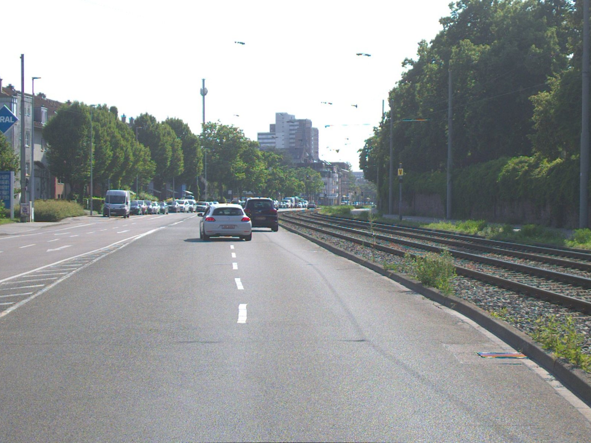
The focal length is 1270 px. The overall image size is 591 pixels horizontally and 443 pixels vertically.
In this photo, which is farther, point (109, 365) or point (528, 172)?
point (528, 172)

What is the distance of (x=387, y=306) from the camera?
18100 mm

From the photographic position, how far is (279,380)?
10740 millimetres

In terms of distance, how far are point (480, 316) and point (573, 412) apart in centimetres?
743

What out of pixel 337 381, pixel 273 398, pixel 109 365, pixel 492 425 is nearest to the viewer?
pixel 492 425

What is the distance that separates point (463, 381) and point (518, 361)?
5.12ft

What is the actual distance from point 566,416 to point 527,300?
10.5m

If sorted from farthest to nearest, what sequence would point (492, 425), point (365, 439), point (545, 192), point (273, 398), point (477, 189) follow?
point (477, 189) → point (545, 192) → point (273, 398) → point (492, 425) → point (365, 439)

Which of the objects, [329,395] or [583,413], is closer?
[583,413]

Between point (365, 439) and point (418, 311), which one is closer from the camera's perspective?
point (365, 439)

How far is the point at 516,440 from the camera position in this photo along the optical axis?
8137 millimetres

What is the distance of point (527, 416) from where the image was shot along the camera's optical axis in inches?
356

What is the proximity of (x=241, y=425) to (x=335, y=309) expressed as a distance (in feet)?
29.4

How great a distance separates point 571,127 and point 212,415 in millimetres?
50926

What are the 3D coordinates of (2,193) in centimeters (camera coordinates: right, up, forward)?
(-1821, 174, 7860)

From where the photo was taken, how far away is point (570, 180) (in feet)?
190

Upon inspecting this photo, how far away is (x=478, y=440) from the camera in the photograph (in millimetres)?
8142

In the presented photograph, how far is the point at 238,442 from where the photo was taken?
315 inches

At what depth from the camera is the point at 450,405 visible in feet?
31.3

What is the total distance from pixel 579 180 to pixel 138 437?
1965 inches

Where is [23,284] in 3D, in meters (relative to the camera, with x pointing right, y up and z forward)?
(-4.77, -1.09, 22.15)

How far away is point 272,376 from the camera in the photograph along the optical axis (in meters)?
10.9

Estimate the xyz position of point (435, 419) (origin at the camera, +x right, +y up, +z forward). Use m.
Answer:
(0.99, -1.39, 8.92)
